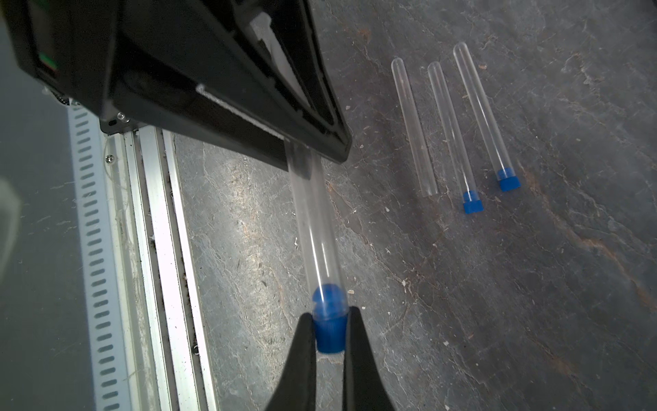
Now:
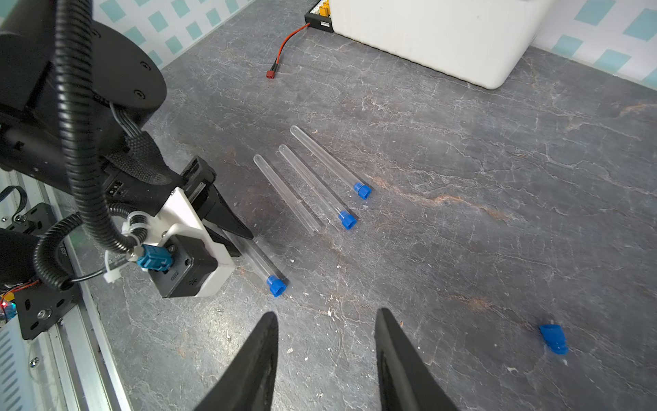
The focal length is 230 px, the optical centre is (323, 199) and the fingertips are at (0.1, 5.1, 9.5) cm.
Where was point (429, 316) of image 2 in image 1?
[503, 346]
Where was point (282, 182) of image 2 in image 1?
[415, 113]
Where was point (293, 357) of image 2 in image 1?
[351, 299]
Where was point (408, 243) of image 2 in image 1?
[523, 267]
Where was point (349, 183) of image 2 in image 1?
[495, 162]
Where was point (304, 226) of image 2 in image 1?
[417, 181]
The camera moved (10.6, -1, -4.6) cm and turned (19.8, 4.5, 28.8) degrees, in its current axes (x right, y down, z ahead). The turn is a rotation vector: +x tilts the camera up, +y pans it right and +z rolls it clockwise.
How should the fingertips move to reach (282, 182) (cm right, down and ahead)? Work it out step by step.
In image 1: (415, 113)
Lens distortion: small
Without the rotation = (415, 113) rotated by (-19.8, -4.5, -28.8) degrees = (360, 169)
Shift in x = 360 - 282 = 78 px
Pixels from centre = 360 - 323 = 37 px
Depth = (focal length · move right - pixels from centre · move ahead) / shift = (230 · 10.6 - 37 · (-4.6)) / 78 = (2438 - (-170.2)) / 78 = 2608.2 / 78 = 33.4 cm
Right of the camera ≈ -5.9 cm
Down from the camera ≈ -2.3 cm
Offset = (right, down, depth) - fingertips = (-5.9, -2.3, 33.4) - (0.1, 5.1, 9.5) = (-6.0, -7.4, 23.9) cm
Between the fingers? no
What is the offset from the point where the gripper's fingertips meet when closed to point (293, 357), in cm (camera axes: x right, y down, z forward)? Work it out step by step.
In image 1: (351, 299)
Lens distortion: small
Without the rotation = (351, 299) rotated by (-19.8, -4.5, -28.8) degrees = (414, 378)
Shift in x = 414 - 293 = 121 px
Pixels from centre = 414 - 323 = 91 px
Depth = (focal length · move right - pixels from centre · move ahead) / shift = (230 · 10.6 - 91 · (-4.6)) / 121 = (2438 - (-418.6)) / 121 = 2856.6 / 121 = 23.6 cm
Right of the camera ≈ -3.1 cm
Down from the camera ≈ 15.1 cm
Offset = (right, down, depth) - fingertips = (-3.1, 15.1, 23.6) - (0.1, 5.1, 9.5) = (-3.2, 10.0, 14.1) cm
Between the fingers? no
